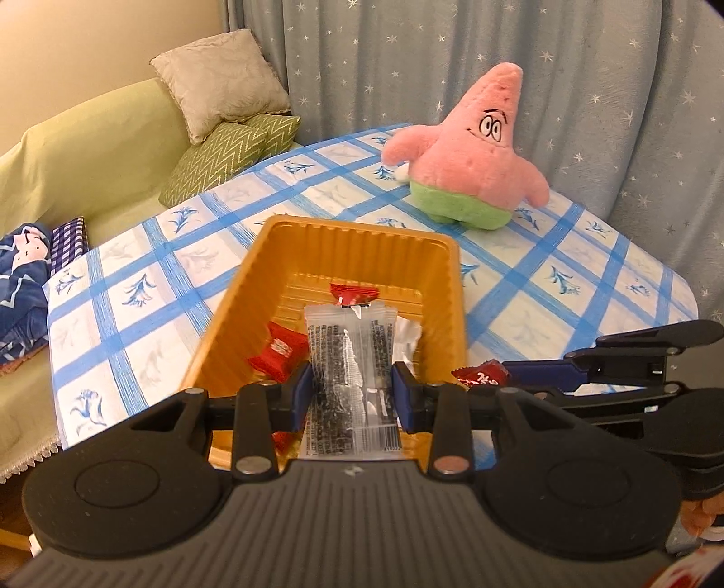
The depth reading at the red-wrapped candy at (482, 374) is 17.7 cm.
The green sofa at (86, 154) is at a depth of 83.1 cm.
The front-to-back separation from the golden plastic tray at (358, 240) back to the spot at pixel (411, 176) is 8.0 cm.
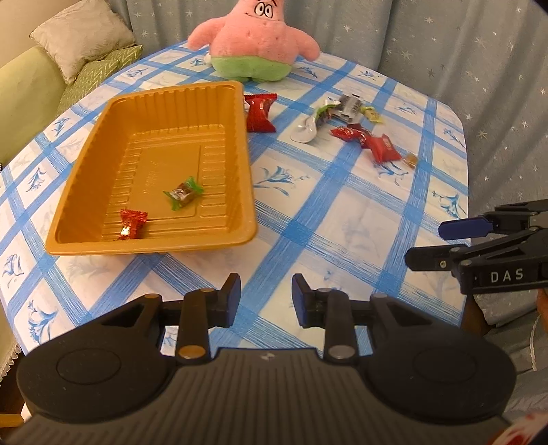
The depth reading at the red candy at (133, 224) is 25.1 cm.
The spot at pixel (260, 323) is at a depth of 22.2 cm.
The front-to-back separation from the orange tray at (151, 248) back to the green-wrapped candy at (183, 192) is 9.3 cm.
